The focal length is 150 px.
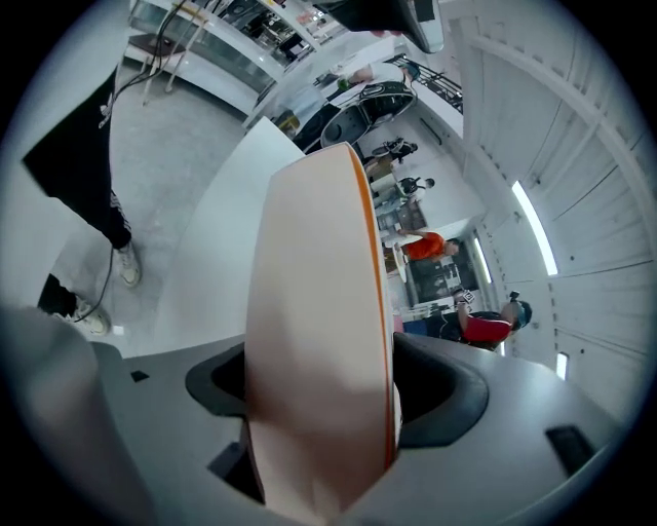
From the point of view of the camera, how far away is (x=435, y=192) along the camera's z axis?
3.58 metres

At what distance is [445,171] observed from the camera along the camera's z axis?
3427 millimetres

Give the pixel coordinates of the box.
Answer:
(318,309)

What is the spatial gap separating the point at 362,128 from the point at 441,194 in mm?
3807

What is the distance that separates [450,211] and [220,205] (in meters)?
4.80

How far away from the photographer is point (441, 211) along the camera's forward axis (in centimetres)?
348.1

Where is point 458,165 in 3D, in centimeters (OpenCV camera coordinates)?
(372.5, -265.9, 319.8)

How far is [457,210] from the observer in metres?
3.25

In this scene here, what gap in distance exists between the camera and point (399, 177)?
4.19 meters

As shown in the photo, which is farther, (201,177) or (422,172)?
(422,172)

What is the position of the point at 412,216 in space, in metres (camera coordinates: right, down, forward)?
(2.374, -1.208, 3.924)

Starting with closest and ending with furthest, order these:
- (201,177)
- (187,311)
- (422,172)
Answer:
1. (187,311)
2. (201,177)
3. (422,172)

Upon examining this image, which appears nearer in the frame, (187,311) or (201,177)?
(187,311)

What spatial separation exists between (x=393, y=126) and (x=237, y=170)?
663.4 centimetres

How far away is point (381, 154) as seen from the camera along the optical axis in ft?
11.97

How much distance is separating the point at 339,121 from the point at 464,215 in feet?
13.31

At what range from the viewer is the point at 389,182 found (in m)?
3.98

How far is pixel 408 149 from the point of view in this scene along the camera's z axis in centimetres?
343.8
